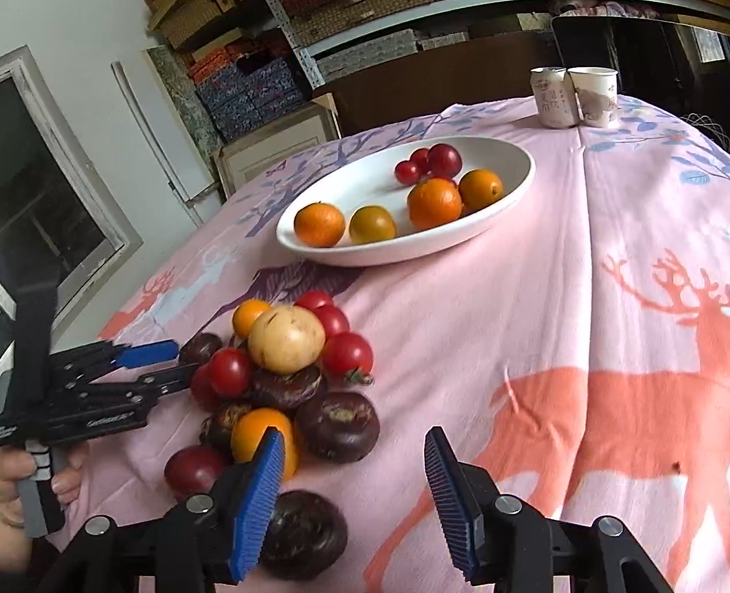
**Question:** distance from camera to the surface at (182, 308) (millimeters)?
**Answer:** around 394 mm

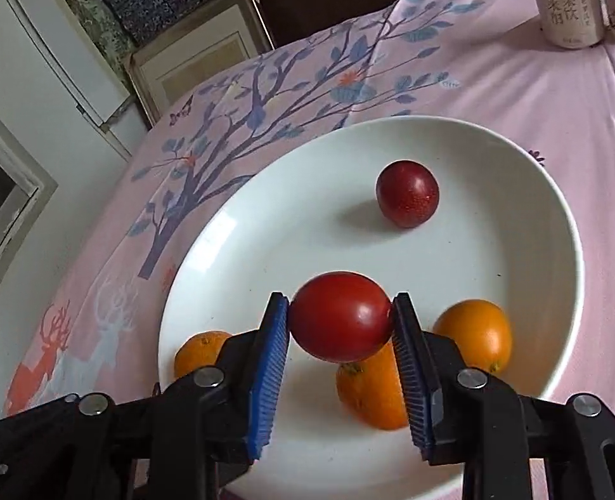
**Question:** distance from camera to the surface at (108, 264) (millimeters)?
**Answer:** around 430 mm

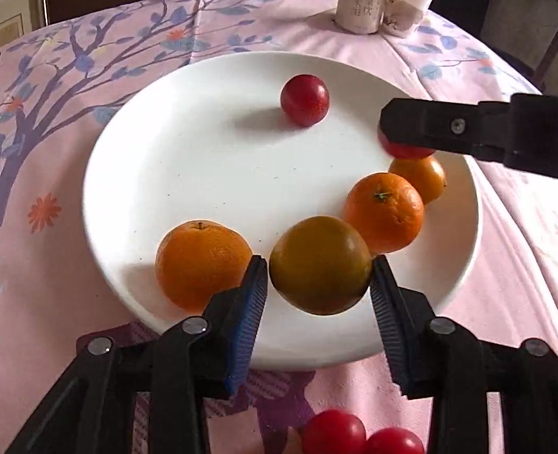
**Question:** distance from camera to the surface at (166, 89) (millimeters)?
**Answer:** around 230 mm

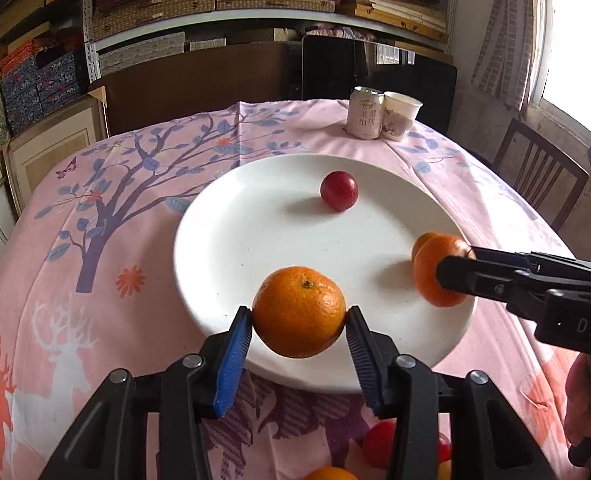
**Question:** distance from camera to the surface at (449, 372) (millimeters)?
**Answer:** around 150 mm

